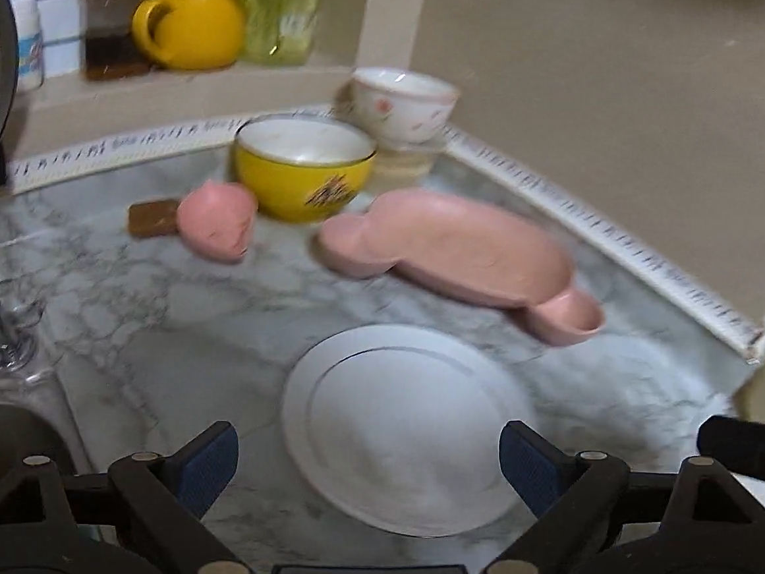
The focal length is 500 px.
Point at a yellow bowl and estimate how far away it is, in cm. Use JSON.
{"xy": [302, 167], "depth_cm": 38.2}
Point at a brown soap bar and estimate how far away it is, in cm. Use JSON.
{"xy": [149, 217], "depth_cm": 39.7}
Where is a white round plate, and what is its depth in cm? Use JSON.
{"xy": [394, 417], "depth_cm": 29.3}
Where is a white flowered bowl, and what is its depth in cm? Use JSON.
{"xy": [398, 105], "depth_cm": 43.5}
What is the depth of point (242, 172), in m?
0.41
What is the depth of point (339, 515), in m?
0.24
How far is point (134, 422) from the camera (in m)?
0.26
